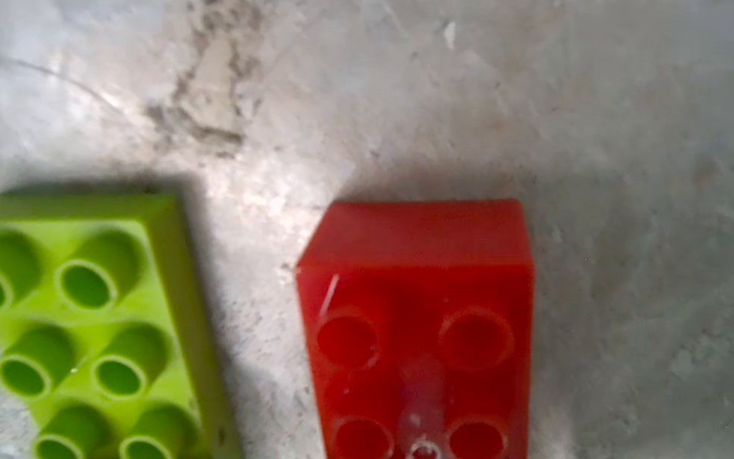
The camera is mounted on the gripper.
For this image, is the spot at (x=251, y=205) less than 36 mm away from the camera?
No.

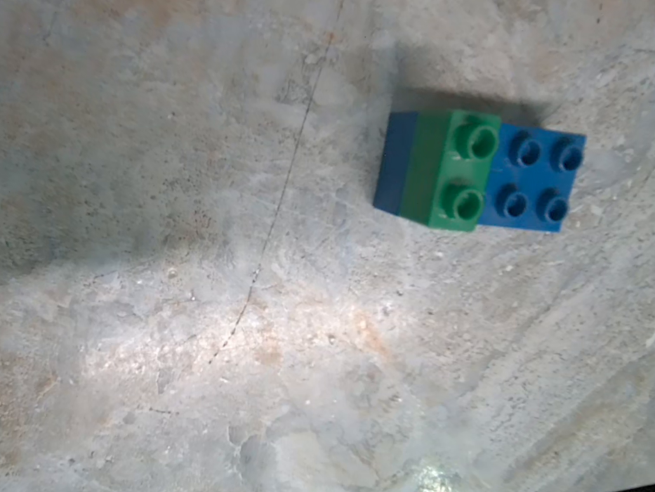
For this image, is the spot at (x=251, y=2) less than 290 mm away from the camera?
Yes.

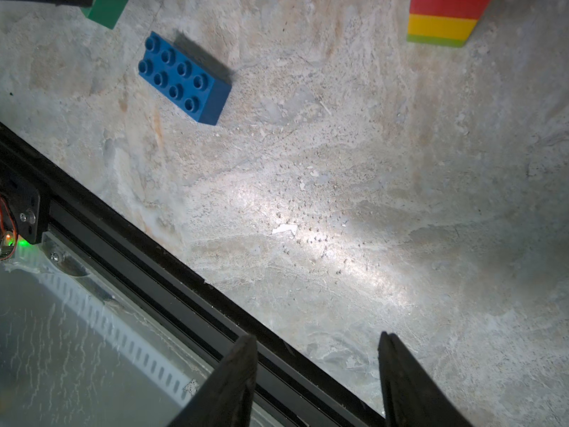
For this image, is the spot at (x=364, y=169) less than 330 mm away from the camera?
Yes.

